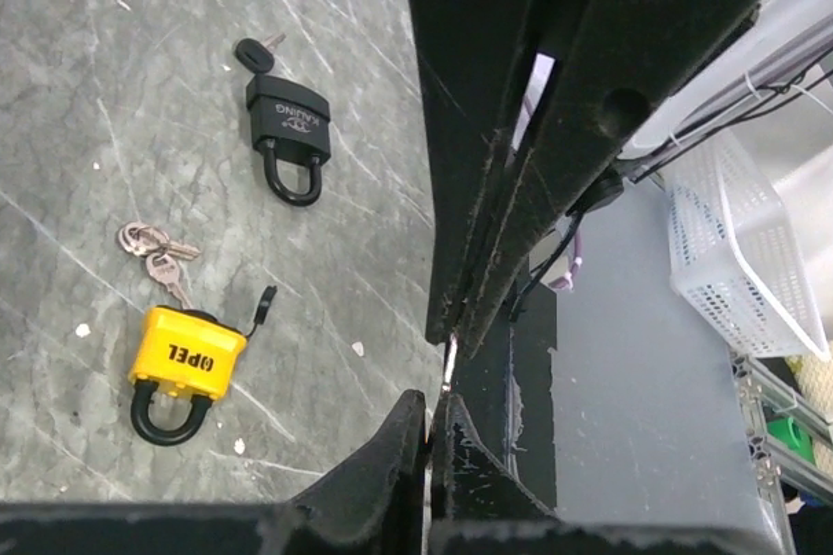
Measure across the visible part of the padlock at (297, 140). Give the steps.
Physical size ≈ 5.2 cm
Edges: (252, 140), (329, 140)
Apparent size = 329 - 252 = 77 px
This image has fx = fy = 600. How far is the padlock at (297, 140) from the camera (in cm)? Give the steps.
Distance = focal length × physical size / apparent size = 600 × 5.2 / 77 = 40.5 cm
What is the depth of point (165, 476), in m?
0.29
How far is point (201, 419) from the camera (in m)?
0.29
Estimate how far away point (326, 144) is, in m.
0.42
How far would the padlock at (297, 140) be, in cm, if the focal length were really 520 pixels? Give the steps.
Distance = focal length × physical size / apparent size = 520 × 5.2 / 77 = 35.1 cm
